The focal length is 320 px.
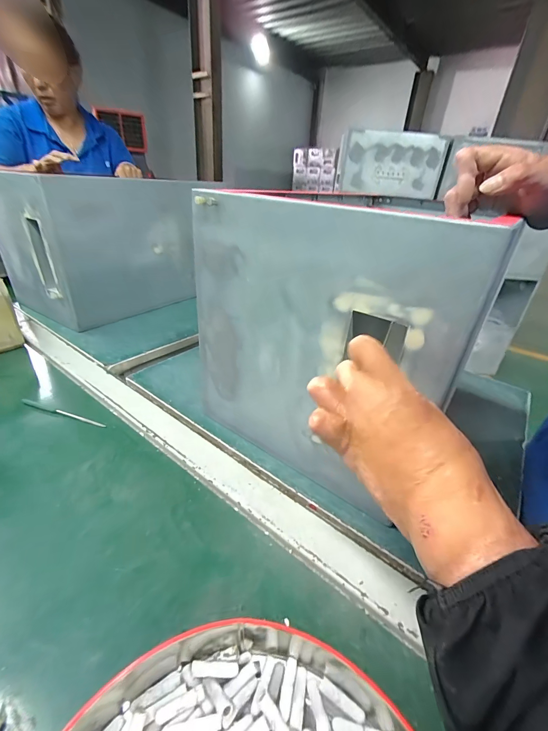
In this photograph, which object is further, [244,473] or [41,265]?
[41,265]

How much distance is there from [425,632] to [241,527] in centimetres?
22.6

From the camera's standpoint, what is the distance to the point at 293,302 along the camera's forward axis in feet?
1.060

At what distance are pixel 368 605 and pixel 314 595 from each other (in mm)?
49

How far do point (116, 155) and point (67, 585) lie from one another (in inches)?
50.37

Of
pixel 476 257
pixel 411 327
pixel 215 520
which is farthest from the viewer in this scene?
pixel 215 520

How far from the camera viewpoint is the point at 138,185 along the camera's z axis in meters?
0.712

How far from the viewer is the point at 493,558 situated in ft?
0.517

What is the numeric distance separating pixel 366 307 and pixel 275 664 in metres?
0.297

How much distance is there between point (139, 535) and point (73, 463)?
0.144 meters

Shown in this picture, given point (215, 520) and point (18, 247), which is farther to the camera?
point (18, 247)

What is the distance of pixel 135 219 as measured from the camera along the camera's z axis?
2.424 ft

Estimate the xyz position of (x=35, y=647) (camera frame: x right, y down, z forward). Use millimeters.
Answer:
(-193, 228, 258)

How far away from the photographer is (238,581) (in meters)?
0.308

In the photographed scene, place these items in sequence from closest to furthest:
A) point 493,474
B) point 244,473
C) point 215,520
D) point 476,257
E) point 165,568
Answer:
1. point 476,257
2. point 165,568
3. point 215,520
4. point 244,473
5. point 493,474

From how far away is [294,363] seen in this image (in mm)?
358

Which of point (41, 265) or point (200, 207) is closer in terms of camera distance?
point (200, 207)

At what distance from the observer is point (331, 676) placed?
0.245 metres

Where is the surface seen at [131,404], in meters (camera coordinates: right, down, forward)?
(-0.225, 0.062, 0.507)

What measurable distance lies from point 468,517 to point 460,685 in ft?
0.233

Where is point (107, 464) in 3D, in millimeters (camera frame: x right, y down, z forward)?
(-217, 129, 415)

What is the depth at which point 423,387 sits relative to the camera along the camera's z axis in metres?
0.273

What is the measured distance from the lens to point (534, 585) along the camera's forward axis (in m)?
0.142
